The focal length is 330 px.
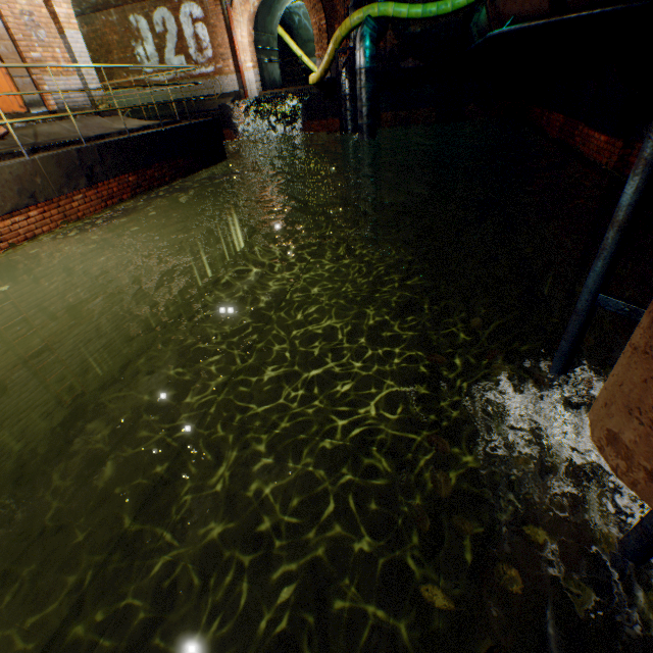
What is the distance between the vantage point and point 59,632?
4520 millimetres

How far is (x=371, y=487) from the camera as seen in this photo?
18.9ft

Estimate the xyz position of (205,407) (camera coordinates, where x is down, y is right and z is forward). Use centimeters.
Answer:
(184, -275, 742)

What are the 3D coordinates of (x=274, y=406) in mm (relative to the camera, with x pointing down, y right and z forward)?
(1830, -1177, 7461)

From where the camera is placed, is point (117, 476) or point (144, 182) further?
point (144, 182)

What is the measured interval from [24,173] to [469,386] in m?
9.32

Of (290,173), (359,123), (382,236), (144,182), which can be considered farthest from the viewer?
(290,173)

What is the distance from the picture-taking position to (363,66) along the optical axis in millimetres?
10250

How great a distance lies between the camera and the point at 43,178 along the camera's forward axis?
596 cm

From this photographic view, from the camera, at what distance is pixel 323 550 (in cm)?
514

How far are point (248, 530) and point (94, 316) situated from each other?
5499mm

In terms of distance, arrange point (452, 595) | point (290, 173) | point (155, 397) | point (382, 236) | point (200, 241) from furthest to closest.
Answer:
point (290, 173), point (382, 236), point (200, 241), point (155, 397), point (452, 595)

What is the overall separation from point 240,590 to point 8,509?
4.15 m

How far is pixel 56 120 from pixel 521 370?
12416 millimetres

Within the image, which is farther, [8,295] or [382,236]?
[382,236]

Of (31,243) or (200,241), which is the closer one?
(31,243)

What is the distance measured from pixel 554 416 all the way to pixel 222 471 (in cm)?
620

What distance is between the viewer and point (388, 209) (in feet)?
50.3

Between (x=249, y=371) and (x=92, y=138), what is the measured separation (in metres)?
6.60

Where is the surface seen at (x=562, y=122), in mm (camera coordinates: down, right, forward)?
(-4856, 5635, 7789)

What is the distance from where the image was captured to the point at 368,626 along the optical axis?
14.2 feet

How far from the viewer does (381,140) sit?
45.9 ft

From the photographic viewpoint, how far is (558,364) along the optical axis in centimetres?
210
